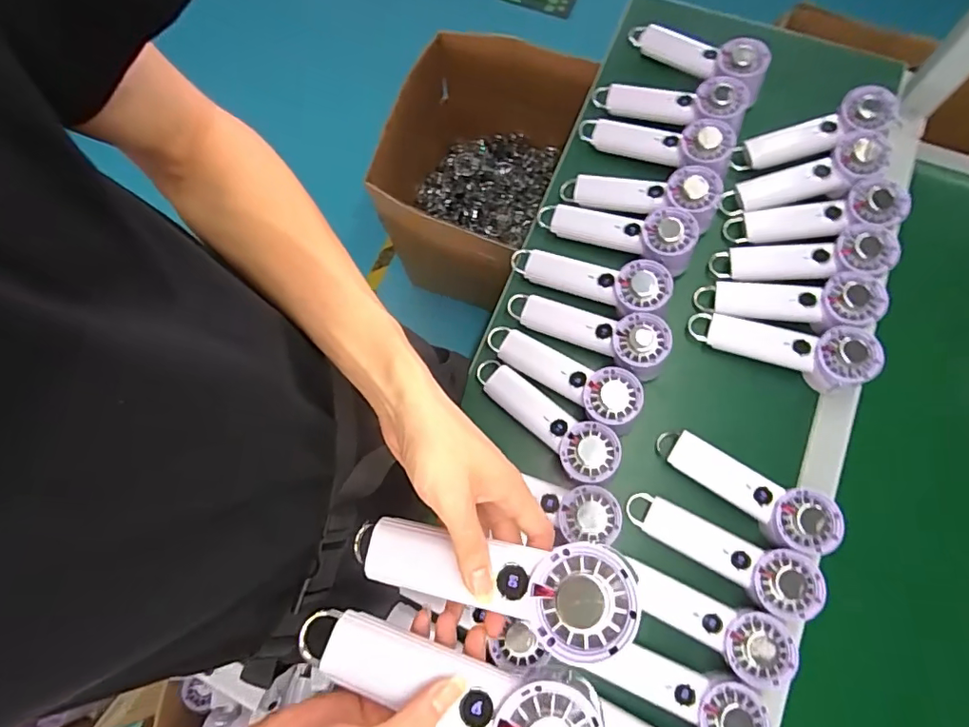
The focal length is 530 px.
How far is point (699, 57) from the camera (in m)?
0.71
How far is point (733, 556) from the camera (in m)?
0.54
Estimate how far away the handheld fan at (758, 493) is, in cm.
57.2
